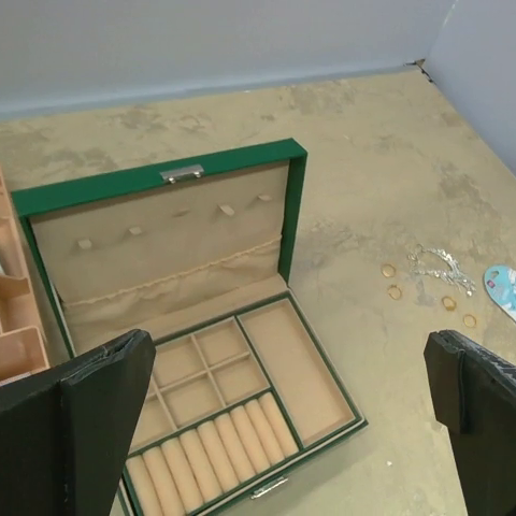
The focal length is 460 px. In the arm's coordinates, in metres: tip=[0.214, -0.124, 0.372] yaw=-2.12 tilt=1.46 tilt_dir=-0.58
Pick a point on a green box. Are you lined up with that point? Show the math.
Green box: at (162, 239)
Spot straight below the gripper: (209, 497)
Offset right in the picture ≈ -0.074 m
Offset up in the picture ≈ 0.181 m
Picture right, in the arm's axes = (cos(yaw), sin(yaw)) = (cos(-2.12), sin(-2.12)) = (-0.522, -0.853)
Picture up, in the arm's axes = (-sin(yaw), cos(yaw)) = (0.853, -0.522)
Move = offset right × picture right + offset up × picture up = -0.074 × (-0.522, -0.853) + 0.181 × (0.853, -0.522) = (0.193, -0.031) m
Target = tip + move = (0.214, -0.124) + (0.193, -0.031) = (0.407, -0.155) m
Distance to move = √(0.193² + (-0.031)²) = 0.195 m
Lined up (within 0.02 m)? 0.195 ≥ 0.02, so no
